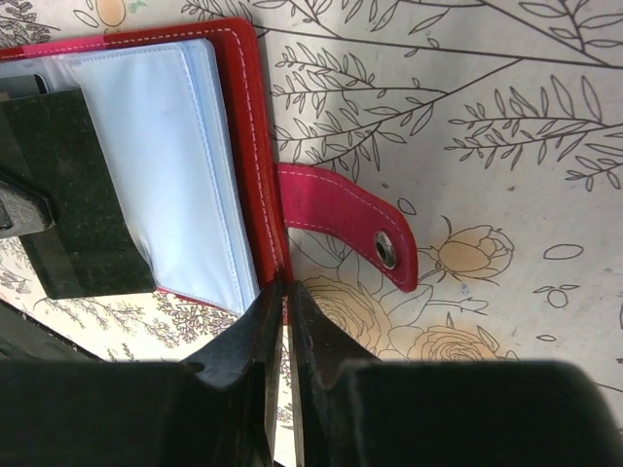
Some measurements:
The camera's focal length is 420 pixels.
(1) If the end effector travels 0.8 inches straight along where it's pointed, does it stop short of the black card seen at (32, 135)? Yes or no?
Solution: Yes.
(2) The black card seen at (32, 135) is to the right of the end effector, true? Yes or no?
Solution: No.
